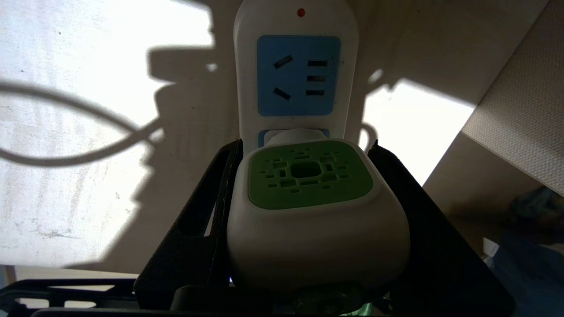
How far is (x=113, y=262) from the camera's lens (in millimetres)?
199

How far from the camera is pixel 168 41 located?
0.437 ft

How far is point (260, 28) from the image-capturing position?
0.113m

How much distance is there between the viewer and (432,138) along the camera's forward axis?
187 millimetres

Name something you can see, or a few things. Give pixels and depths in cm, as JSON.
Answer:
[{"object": "power strip", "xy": [294, 75], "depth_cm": 12.2}]

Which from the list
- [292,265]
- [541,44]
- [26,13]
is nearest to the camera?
[292,265]

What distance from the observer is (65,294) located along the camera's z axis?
343 mm

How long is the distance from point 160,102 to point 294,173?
9.4 centimetres

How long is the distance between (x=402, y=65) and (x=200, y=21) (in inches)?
4.31

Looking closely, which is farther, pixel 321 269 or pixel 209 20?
pixel 209 20

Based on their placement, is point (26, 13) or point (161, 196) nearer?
point (26, 13)

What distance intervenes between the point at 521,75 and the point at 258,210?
174 mm

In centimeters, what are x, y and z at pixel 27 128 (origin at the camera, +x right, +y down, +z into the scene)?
(-12.7, -1.7, 14.2)

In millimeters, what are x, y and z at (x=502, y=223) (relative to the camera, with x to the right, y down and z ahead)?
(1038, 288, 1327)

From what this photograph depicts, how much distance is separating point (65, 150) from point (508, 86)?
0.250 m

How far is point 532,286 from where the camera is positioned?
815mm

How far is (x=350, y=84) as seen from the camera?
128 mm

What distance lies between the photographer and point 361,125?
6.89 inches
